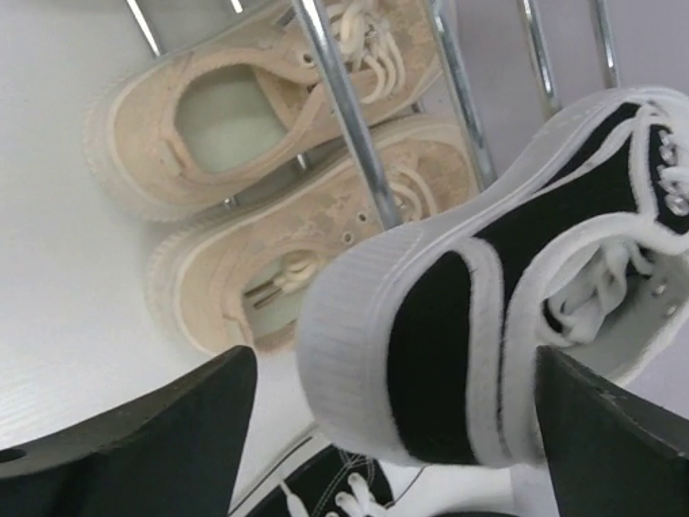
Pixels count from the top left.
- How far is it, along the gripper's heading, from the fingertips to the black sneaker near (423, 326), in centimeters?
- That'd be 0.9 centimeters.
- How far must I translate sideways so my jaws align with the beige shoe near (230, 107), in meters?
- About 0.082 meters left, I think.
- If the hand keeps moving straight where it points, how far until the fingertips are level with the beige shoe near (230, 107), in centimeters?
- I'd say 15.4 centimeters.
